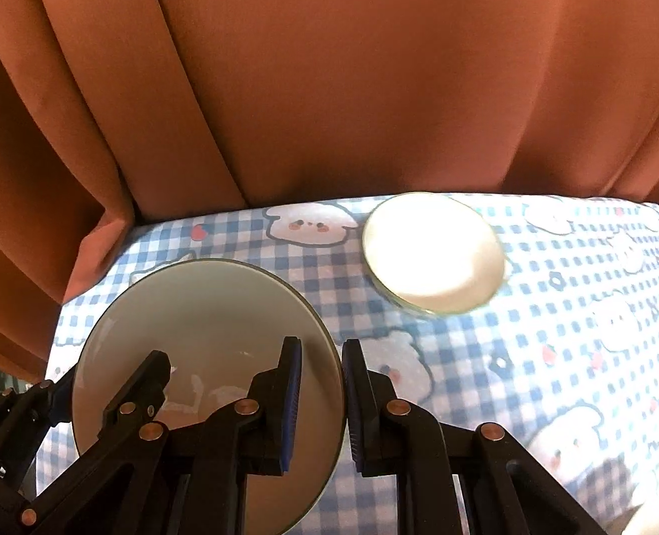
Camera distance of point (285, 183)? Measure in inches. No need to be exact.
13 in
Camera distance of point (295, 7)? Measure in inches. No need to be exact.
7 in
Camera distance of point (571, 337)? Measure in inches. No need to be exact.
10 in
Camera distance of point (321, 49)? Measure in inches. No need to be exact.
8 in
